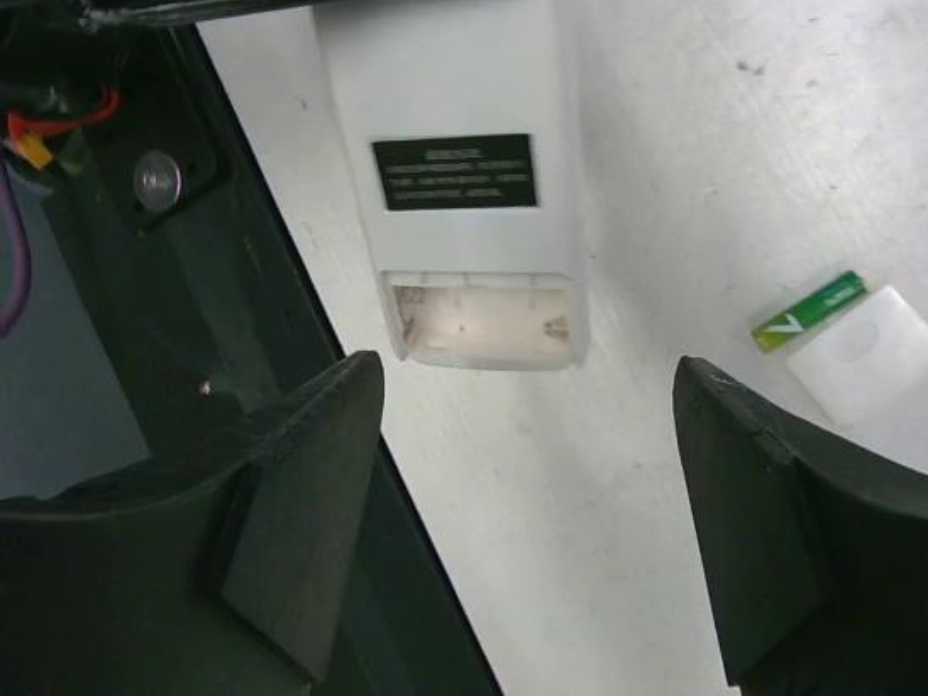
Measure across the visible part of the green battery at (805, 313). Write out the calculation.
Physical size ~ 4.2 cm
Edge pixels: (758, 342), (861, 280)
Apparent size = sqrt((861 - 758)**2 + (342 - 280)**2) = 120 px
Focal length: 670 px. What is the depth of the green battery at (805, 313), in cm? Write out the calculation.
Depth = focal length * physical size / apparent size = 670 * 4.2 / 120 = 23.4 cm
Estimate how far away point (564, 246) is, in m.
0.153
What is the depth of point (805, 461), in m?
0.086
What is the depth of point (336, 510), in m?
0.117
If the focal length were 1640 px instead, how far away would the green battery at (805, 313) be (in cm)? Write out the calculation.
Depth = focal length * physical size / apparent size = 1640 * 4.2 / 120 = 57.4 cm
